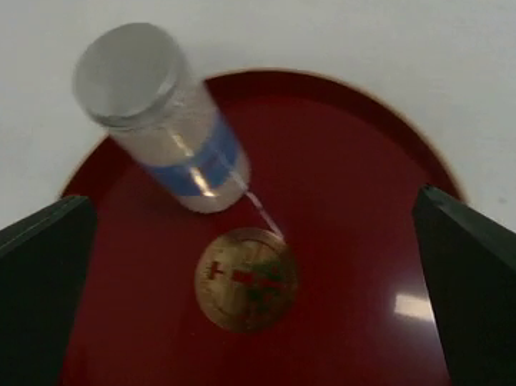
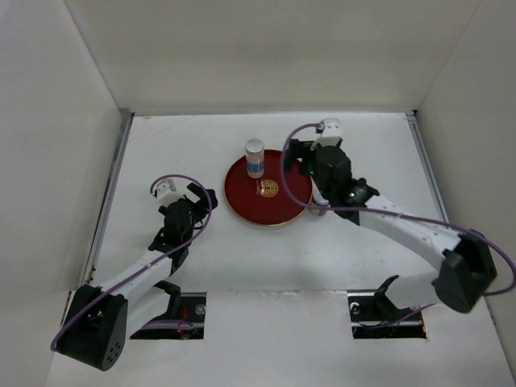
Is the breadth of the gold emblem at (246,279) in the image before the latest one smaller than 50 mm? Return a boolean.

false

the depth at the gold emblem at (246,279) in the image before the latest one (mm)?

approximately 374 mm

